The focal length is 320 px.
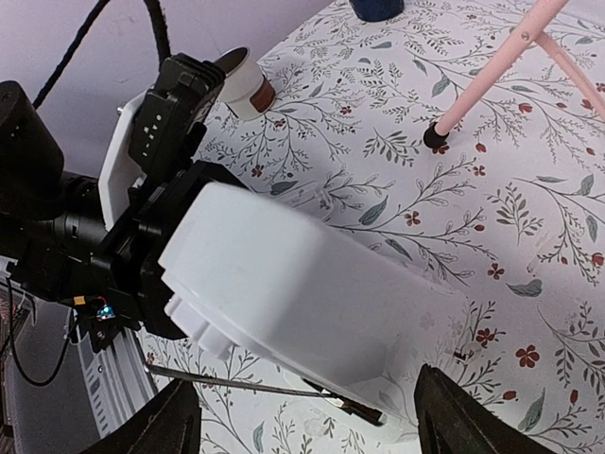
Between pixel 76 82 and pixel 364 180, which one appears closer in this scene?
pixel 364 180

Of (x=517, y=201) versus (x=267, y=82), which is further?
(x=267, y=82)

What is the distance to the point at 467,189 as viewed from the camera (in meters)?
0.250

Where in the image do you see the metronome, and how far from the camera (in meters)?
[302,284], 0.058 meters

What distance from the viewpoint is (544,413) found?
0.485ft

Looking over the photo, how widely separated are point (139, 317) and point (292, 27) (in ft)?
2.128

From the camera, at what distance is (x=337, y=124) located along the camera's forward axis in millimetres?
354

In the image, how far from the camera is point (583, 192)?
0.647 ft

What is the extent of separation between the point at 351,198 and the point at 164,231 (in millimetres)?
190

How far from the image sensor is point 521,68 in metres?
0.277

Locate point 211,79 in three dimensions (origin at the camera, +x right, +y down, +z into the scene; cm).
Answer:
(-3.7, -5.7, 11.6)

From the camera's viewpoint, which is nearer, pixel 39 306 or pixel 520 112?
pixel 520 112

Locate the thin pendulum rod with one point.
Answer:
[245,385]

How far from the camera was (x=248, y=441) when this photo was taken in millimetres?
228

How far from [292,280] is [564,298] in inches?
8.98

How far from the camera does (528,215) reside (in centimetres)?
21.5

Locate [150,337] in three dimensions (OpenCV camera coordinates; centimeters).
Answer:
(-17.8, 13.0, 33.0)

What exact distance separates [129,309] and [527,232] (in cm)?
27.7

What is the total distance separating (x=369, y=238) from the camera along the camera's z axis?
27.2 cm
